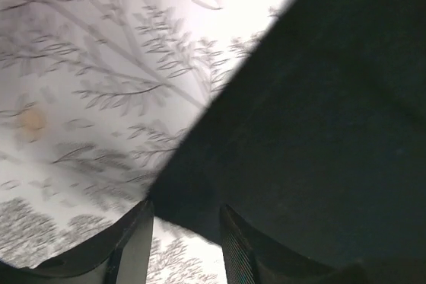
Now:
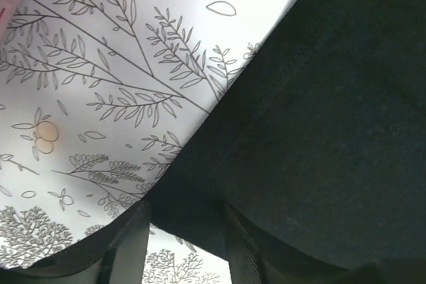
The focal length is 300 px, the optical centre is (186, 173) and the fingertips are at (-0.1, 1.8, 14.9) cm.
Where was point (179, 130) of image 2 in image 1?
[166, 119]
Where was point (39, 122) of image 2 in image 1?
[22, 110]
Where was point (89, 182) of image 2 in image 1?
[74, 171]
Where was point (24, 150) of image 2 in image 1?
[6, 139]
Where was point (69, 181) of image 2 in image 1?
[53, 170]
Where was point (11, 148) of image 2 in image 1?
out of view
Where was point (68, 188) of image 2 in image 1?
[52, 177]
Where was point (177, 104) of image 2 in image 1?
[164, 94]
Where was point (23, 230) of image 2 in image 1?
[2, 222]
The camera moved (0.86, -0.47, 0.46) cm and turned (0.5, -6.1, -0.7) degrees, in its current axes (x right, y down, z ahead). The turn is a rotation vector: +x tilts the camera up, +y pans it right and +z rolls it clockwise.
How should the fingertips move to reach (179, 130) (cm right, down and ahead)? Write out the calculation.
Same point in image 1: (166, 119)
Lens distortion: small
Without the rotation = (166, 119) rotated by (-0.5, 6.1, 0.7) degrees = (199, 122)
Parallax in x = 199 - 179 = 20 px
Pixels from centre = 199 - 186 = 13 px
Depth = (focal length * move right - pixels from centre * move ahead) / parallax = (300 * 0.86 - 13 * 0.46) / 20 = (258 - 5.98) / 20 = 252.02 / 20 = 12.6 cm
Right of the camera = (x - centre x) * depth / focal length = (179 - 186) * 12.6 / 300 = -0.3 cm
Down from the camera = (y - centre y) * depth / focal length = (130 - 173) * 12.6 / 300 = -1.8 cm
From the fingertips = (right, down, depth) - fingertips = (-0.3, -1.8, 12.6) - (-0.1, 1.8, 14.9) = (-0.2, -3.6, -2.3) cm
Is that point where the fingertips would close? no
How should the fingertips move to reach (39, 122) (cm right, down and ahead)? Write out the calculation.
Same point in image 1: (22, 110)
Lens distortion: small
Without the rotation = (22, 110) rotated by (-0.5, 6.1, 0.7) degrees = (62, 114)
Parallax in x = 62 - 39 = 23 px
Pixels from centre = 62 - 186 = -124 px
Depth = (focal length * move right - pixels from centre * move ahead) / parallax = (300 * 0.86 - (-124) * 0.46) / 23 = (258 - (-57.04)) / 23 = 315.04 / 23 = 13.7 cm
Right of the camera = (x - centre x) * depth / focal length = (39 - 186) * 13.7 / 300 = -6.7 cm
Down from the camera = (y - centre y) * depth / focal length = (122 - 173) * 13.7 / 300 = -2.3 cm
From the fingertips = (right, down, depth) - fingertips = (-6.7, -2.3, 13.7) - (-0.1, 1.8, 14.9) = (-6.6, -4.1, -1.2) cm
Is that point where the fingertips would close? no
